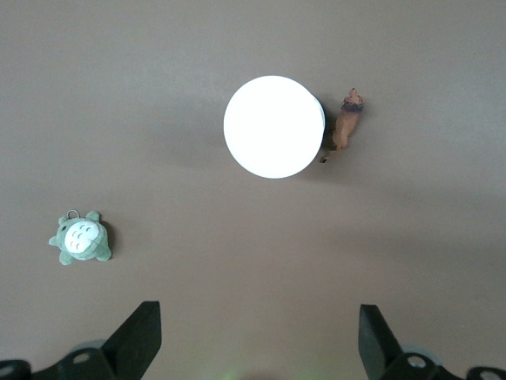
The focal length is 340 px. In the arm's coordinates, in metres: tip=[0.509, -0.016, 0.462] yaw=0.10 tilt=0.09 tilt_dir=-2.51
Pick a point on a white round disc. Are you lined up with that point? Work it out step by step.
White round disc: at (273, 118)
Where the gripper would land: (295, 196)
Gap right in the picture ≈ -0.014 m
Gap up in the picture ≈ 0.121 m
Picture right, in the arm's axes = (cos(yaw), sin(yaw)) = (cos(0.10), sin(0.10)) = (0.995, 0.100)
Picture up, in the arm's axes = (-sin(yaw), cos(yaw)) = (-0.100, 0.995)
Move = gap right × picture right + gap up × picture up = -0.014 × (0.995, 0.100) + 0.121 × (-0.100, 0.995) = (-0.026, 0.119) m
New position = tip + move = (0.509, -0.016) + (-0.026, 0.119) = (0.483, 0.103) m
Length of the move = √((-0.026)² + 0.119²) = 0.122 m
Lined up (within 0.02 m)? 0.122 ≥ 0.02, so no
